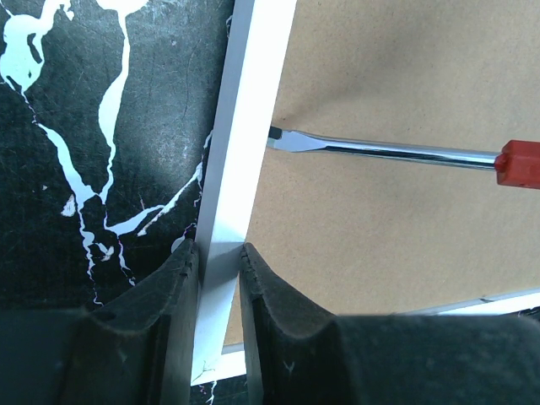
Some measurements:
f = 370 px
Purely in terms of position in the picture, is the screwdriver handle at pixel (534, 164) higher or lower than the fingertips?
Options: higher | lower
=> higher
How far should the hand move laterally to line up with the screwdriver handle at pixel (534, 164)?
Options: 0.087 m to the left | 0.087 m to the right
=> 0.087 m to the right
